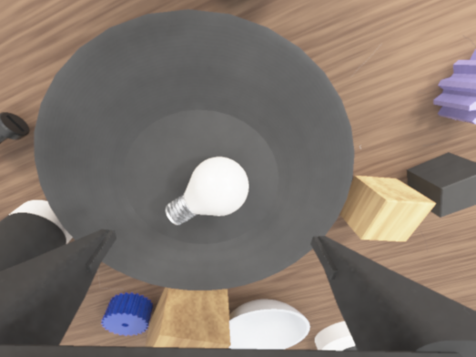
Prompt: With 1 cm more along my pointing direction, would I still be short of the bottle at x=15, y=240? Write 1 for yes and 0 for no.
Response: 1

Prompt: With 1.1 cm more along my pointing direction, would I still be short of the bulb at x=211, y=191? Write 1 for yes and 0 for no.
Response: 1

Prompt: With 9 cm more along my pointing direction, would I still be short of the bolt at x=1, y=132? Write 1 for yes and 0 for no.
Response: 0

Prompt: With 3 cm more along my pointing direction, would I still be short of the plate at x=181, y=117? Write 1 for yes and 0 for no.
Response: 1

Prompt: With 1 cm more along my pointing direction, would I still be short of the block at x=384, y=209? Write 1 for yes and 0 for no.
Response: 1

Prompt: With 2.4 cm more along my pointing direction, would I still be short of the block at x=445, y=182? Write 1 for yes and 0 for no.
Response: 1

